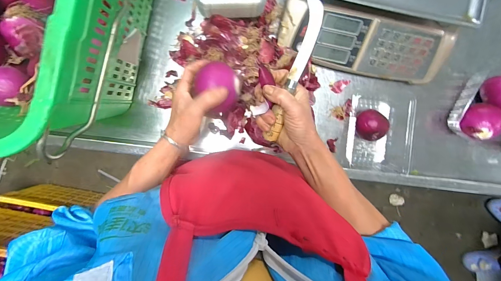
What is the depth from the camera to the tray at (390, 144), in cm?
54.2
